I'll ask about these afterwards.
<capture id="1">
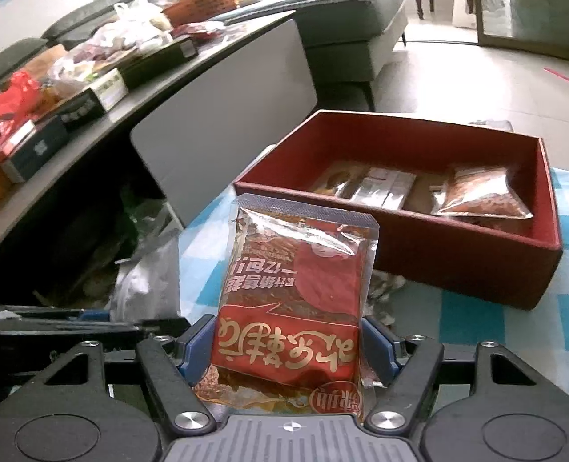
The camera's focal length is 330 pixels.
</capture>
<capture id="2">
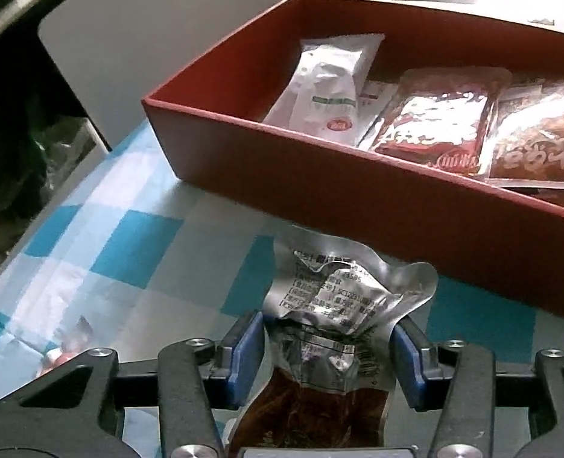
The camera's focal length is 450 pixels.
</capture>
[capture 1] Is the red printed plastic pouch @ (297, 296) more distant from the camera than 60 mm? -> yes
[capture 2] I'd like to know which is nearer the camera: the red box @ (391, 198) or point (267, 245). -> the red box @ (391, 198)
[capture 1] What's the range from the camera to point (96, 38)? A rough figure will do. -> about 702 mm
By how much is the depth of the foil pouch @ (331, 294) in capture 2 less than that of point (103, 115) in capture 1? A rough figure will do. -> 339 mm
